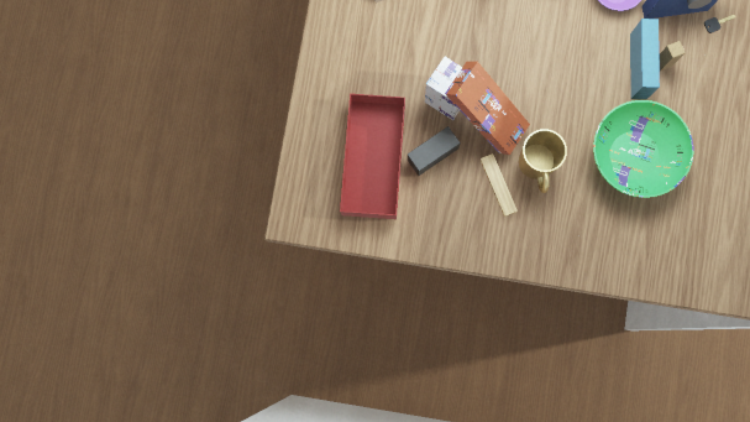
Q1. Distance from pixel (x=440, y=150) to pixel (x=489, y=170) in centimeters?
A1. 10

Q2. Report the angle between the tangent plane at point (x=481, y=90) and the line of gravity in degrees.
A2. 49

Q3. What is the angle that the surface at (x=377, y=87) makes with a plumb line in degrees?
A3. 90

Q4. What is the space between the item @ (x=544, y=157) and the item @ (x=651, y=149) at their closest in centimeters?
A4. 5

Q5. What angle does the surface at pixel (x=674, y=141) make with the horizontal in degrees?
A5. 45

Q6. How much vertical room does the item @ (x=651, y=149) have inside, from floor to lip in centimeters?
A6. 4

